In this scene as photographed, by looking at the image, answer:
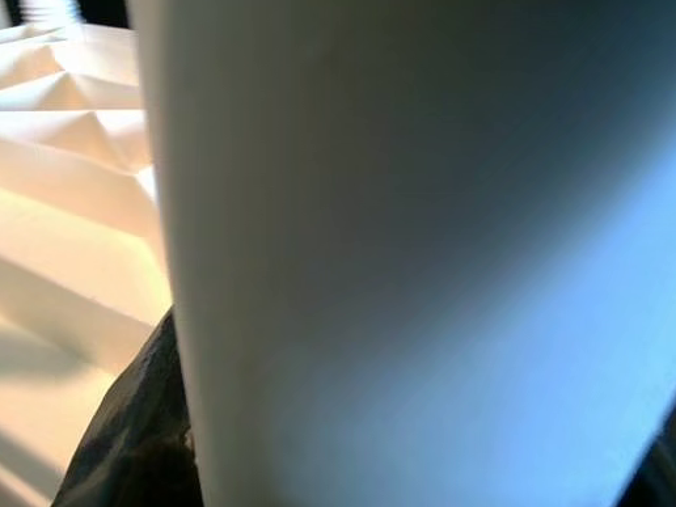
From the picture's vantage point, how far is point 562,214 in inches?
1.94

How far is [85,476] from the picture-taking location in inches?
2.24

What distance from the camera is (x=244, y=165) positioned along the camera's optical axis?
0.05 metres

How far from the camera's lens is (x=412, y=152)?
0.05m

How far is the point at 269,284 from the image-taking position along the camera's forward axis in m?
0.06

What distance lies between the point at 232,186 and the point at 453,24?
26 millimetres

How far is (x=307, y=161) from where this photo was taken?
0.05 metres

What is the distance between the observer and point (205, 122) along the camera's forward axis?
0.05 meters

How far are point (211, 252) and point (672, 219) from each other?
4.6 cm

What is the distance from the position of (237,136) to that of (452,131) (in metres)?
0.02

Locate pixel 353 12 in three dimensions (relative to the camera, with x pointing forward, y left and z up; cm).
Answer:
(4.4, -0.1, 2.0)

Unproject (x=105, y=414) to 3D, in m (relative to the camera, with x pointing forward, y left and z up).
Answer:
(0.063, 0.028, -0.019)

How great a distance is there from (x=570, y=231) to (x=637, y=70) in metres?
0.01

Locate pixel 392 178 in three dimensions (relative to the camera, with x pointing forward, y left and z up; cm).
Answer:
(4.8, -0.5, 0.7)

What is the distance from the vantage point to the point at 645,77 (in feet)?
0.15

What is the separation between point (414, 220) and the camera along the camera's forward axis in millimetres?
49

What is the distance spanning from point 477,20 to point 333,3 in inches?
0.47
